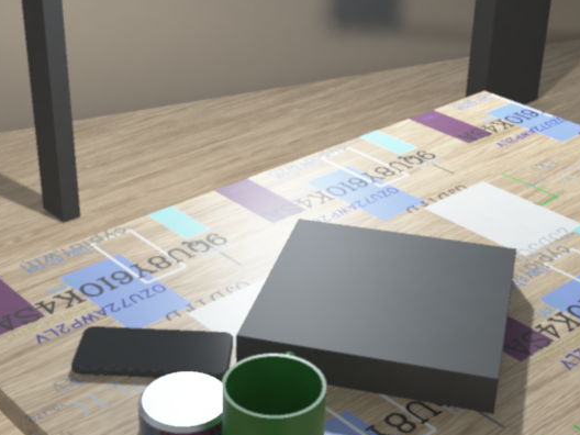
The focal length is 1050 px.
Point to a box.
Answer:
(387,312)

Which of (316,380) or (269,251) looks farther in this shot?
(269,251)

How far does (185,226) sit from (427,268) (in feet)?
1.062

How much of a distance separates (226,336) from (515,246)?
398mm

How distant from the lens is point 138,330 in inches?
42.53

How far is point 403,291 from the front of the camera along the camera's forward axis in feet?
3.590

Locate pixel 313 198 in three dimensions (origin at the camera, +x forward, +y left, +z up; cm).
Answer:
(136.9, -3.1, 2.5)

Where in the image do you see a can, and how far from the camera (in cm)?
[181,414], 92.0 cm

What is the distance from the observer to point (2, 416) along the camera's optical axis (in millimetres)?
2276

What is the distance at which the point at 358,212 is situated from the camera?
1336 mm

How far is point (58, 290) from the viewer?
1159 mm

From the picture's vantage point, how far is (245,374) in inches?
35.77

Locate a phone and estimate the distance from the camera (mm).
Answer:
[152, 352], 1047 mm

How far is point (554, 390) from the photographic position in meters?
1.018

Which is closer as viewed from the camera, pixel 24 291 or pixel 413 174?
pixel 24 291

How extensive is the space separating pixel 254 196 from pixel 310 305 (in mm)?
334

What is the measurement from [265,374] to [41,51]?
210.4 centimetres

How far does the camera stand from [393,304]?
107.2 centimetres

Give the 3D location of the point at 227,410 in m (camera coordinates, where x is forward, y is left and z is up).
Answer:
(0.859, 0.051, -0.158)

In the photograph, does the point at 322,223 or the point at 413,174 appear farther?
the point at 413,174
